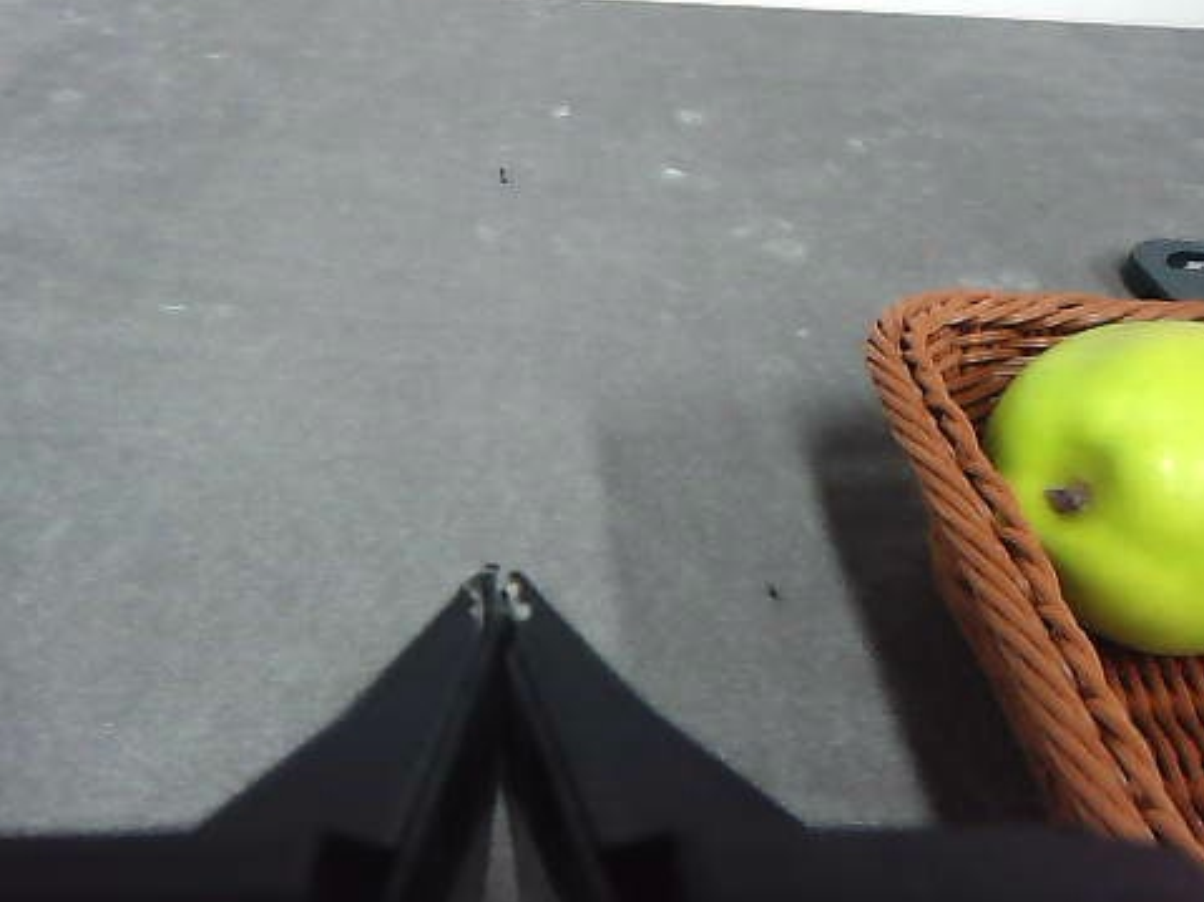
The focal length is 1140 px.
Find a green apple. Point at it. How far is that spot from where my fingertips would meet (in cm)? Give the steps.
Where the fingertips would meet: pixel (508, 655), depth ≈ 12.3 cm
Green apple: pixel (1137, 440), depth ≈ 22.9 cm
Ahead = object depth − fingertip depth = 22.9 − 12.3 = 10.6 cm
Right of the fingertips ≈ 12.6 cm
Down from the fingertips ≈ -1.8 cm
Straight-line distance = √(ahead² + right² + down²) = √(10.6² + 12.6² + (-1.8)²) = 16.6 cm
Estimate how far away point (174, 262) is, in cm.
42.0
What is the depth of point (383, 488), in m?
0.321
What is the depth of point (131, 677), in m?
0.261
